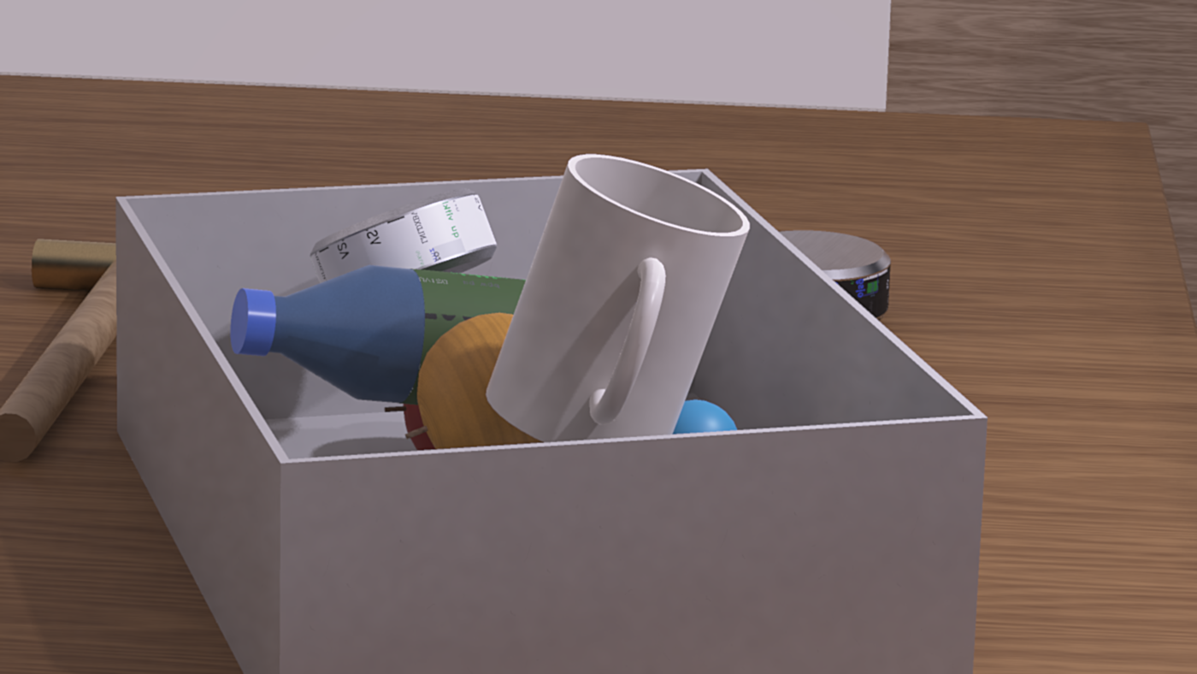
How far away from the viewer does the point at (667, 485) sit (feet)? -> 6 ft
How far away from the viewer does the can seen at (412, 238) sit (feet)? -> 7 ft
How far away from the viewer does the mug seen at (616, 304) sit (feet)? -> 6 ft
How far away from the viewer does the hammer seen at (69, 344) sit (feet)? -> 7 ft
